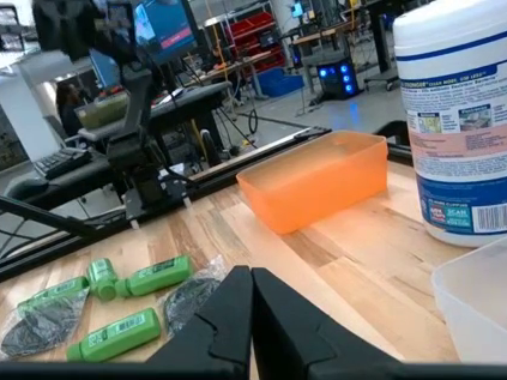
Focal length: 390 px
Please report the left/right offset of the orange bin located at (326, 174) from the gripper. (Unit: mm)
It comes to 125 millimeters to the right.
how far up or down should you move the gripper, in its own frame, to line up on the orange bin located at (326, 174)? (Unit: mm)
Shift 62 millimeters down.
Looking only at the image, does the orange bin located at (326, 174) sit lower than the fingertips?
No.
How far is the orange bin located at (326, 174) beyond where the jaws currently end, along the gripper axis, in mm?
364 millimeters from the fingertips.
